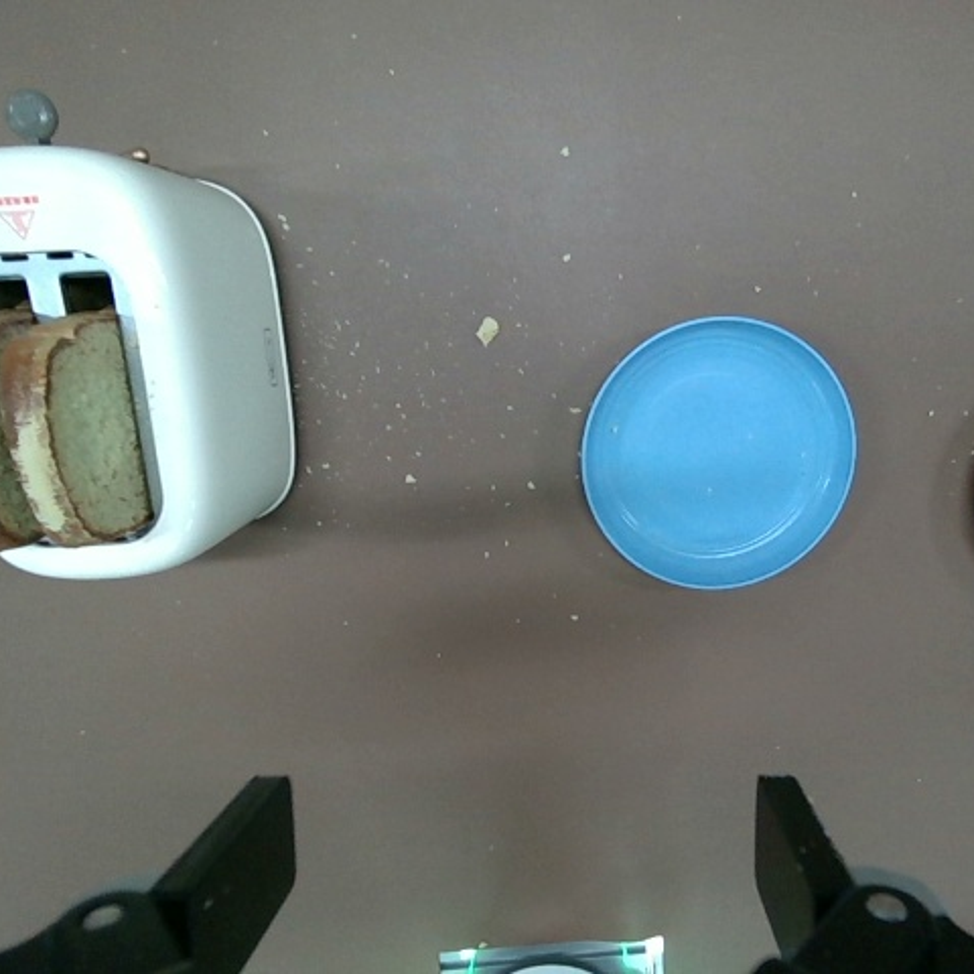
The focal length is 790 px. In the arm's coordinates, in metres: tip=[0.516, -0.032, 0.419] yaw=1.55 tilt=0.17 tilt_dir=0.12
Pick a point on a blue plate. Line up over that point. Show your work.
Blue plate: at (721, 427)
Spot straight below the gripper: (547, 431)
Gap right in the picture: about 0.128 m
Gap up in the picture: about 0.001 m
Picture right, in the arm's axes = (cos(yaw), sin(yaw)) = (cos(1.55), sin(1.55)) = (0.021, 1.000)
Picture up, in the arm's axes = (-sin(yaw), cos(yaw)) = (-1.000, 0.021)
Move = gap right * picture right + gap up * picture up = 0.128 * (0.021, 1.000) + 0.001 * (-1.000, 0.021) = (0.002, 0.128) m
Target = tip + move = (0.516, -0.032) + (0.002, 0.128) = (0.518, 0.096) m
Length of the move = sqrt(0.002^2 + 0.128^2) = 0.128 m
Lined up already (within 0.02 m)? 0.128 >= 0.02, so no
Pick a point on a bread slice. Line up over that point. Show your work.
Bread slice: at (67, 396)
Spot straight below the gripper: (547, 431)
Gap right in the picture: about -0.212 m
Gap up in the picture: about 0.060 m
Picture right, in the arm's axes = (cos(yaw), sin(yaw)) = (cos(1.55), sin(1.55)) = (0.021, 1.000)
Picture up, in the arm's axes = (-sin(yaw), cos(yaw)) = (-1.000, 0.021)
Move = gap right * picture right + gap up * picture up = -0.212 * (0.021, 1.000) + 0.060 * (-1.000, 0.021) = (-0.064, -0.211) m
Target = tip + move = (0.516, -0.032) + (-0.064, -0.211) = (0.452, -0.243) m
Length of the move = sqrt((-0.064)^2 + (-0.211)^2) = 0.220 m
Lined up already (within 0.02 m)? 0.220 >= 0.02, so no
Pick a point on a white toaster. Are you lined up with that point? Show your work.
White toaster: at (57, 228)
Spot straight below the gripper: (547, 431)
Gap right in the picture: about -0.236 m
Gap up in the picture: about 0.136 m
Picture right, in the arm's axes = (cos(yaw), sin(yaw)) = (cos(1.55), sin(1.55)) = (0.021, 1.000)
Picture up, in the arm's axes = (-sin(yaw), cos(yaw)) = (-1.000, 0.021)
Move = gap right * picture right + gap up * picture up = -0.236 * (0.021, 1.000) + 0.136 * (-1.000, 0.021) = (-0.141, -0.233) m
Target = tip + move = (0.516, -0.032) + (-0.141, -0.233) = (0.375, -0.265) m
Length of the move = sqrt((-0.141)^2 + (-0.233)^2) = 0.272 m
Lined up (within 0.02 m)? 0.272 >= 0.02, so no
